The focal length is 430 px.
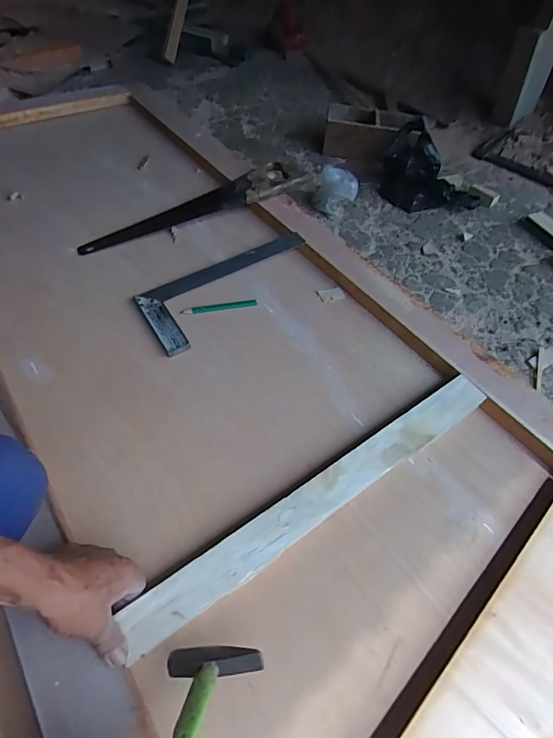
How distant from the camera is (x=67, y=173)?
3.614ft

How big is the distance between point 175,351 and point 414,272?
0.612 m

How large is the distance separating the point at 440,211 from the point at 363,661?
3.552 ft

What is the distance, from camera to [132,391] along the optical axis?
671mm

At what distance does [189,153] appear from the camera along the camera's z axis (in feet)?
3.644

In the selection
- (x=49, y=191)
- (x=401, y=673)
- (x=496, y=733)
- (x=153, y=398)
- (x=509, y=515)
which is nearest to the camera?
(x=496, y=733)

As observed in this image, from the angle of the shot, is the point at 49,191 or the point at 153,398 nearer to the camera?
the point at 153,398

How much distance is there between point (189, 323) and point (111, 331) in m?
0.133

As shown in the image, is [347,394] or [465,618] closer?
[465,618]

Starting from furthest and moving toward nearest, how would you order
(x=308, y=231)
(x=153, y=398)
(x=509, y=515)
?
(x=308, y=231) → (x=153, y=398) → (x=509, y=515)

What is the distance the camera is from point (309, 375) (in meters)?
0.703

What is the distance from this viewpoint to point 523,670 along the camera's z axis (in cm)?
43.7

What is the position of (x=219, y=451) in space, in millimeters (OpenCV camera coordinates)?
(-82, 119, 614)

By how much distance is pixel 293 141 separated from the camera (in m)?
1.340

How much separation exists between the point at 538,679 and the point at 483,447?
0.285 m

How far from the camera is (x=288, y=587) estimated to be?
1.621 ft

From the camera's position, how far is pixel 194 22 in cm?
193.7

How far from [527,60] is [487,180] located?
1.258 ft

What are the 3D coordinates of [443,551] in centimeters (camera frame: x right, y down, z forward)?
(21.0, 22.9, 53.3)

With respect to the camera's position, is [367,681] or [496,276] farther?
[496,276]

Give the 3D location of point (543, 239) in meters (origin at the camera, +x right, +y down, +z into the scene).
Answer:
(0.686, -0.332, 1.091)

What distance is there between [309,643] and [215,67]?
78.67 inches

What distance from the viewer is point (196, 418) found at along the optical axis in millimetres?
643
